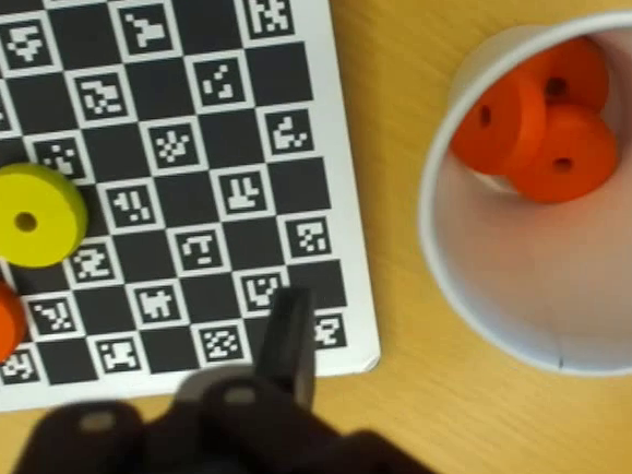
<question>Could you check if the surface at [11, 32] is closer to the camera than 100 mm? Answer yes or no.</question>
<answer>No.</answer>
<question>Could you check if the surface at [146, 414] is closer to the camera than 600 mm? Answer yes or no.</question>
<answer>Yes.</answer>
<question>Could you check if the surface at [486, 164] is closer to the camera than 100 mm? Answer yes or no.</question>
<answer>No.</answer>
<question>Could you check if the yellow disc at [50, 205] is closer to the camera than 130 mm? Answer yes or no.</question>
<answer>No.</answer>
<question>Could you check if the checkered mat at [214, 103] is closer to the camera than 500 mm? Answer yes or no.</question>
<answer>Yes.</answer>
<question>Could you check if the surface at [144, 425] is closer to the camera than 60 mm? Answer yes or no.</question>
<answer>No.</answer>
